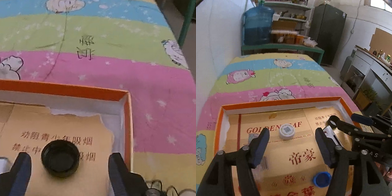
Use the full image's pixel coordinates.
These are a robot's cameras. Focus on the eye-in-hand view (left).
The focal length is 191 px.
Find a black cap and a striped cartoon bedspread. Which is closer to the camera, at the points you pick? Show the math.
Black cap: at (60, 161), depth: about 14.4 cm
Striped cartoon bedspread: at (74, 44), depth: about 26.2 cm
Compare the depths: 14.4 < 26.2
Closer to the camera: black cap
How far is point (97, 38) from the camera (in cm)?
27.1
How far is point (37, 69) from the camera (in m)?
0.231
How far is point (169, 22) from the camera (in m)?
1.385
